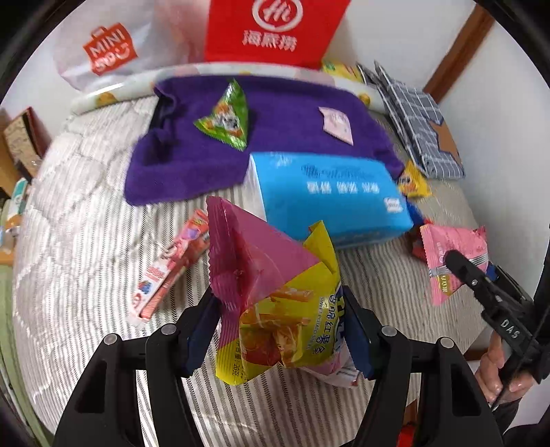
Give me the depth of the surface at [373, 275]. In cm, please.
21.3 cm or so.
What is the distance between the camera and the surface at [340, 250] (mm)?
It's 218 mm away.
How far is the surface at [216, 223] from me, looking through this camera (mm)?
Maybe 100 mm.
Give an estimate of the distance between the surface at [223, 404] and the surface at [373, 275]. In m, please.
About 0.198 m apart.
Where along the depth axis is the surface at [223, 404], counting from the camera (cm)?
About 13.1 cm.
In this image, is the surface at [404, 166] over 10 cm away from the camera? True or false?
true
